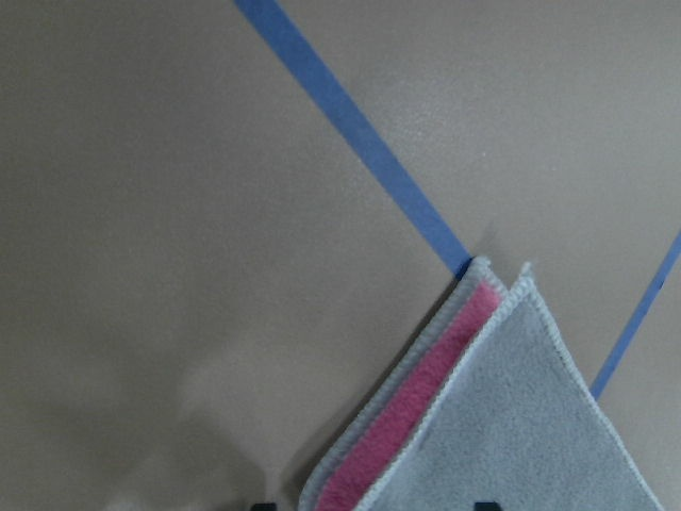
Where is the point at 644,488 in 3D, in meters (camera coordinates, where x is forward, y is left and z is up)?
(0.269, -0.166, -0.126)

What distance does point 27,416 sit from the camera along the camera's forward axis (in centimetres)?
12.0

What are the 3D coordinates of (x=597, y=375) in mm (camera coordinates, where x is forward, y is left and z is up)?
(238, -124, -57)

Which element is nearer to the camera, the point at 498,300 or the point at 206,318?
the point at 206,318

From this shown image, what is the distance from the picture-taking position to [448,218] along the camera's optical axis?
17.8cm

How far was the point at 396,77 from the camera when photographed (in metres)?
0.16

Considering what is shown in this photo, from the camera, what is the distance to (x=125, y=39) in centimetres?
12.0

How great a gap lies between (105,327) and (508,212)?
146 mm

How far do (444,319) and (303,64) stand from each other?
0.323ft

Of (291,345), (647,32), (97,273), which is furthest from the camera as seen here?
(647,32)

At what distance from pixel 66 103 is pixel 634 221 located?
0.785 feet

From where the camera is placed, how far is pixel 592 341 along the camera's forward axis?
0.761 feet

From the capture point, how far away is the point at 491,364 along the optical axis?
188 mm

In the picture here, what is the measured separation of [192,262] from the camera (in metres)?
0.14

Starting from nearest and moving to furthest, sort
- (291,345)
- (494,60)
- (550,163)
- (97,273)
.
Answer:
1. (97,273)
2. (291,345)
3. (494,60)
4. (550,163)

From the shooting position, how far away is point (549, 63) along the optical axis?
0.19 metres

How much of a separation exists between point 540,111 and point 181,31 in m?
0.14

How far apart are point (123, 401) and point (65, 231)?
0.154ft

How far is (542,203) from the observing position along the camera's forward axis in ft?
0.66

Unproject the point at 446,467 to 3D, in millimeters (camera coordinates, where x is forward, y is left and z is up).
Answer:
(185, -40, -79)

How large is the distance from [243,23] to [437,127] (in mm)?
73

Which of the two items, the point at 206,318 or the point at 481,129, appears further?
the point at 481,129

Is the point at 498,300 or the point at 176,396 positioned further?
the point at 498,300
